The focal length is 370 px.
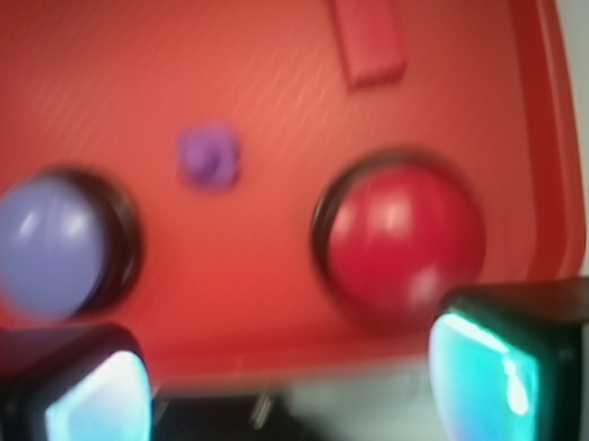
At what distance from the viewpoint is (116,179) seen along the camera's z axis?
0.206m

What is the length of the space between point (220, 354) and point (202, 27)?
0.592 ft

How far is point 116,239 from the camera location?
18.9 centimetres

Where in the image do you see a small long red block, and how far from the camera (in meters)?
(363, 8), 0.179 meters

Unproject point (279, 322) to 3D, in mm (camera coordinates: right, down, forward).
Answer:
(-8, 56, 205)

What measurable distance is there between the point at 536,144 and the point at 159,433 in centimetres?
25.0

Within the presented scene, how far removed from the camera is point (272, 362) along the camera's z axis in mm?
197

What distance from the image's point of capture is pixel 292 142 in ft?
0.645

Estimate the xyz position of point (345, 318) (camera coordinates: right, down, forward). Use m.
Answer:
(0.028, 0.053, 0.201)

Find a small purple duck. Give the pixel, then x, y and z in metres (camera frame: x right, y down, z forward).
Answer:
[209,155], at (-0.042, -0.032, 0.181)

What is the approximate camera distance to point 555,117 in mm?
178

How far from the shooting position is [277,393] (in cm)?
19.7

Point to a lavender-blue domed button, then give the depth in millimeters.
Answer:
(46, 246), 180 millimeters

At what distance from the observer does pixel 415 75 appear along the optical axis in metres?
0.188

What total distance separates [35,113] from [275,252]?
0.164 meters

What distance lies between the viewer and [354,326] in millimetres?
201

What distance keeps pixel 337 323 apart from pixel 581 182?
144mm

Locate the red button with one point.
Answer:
(404,232)
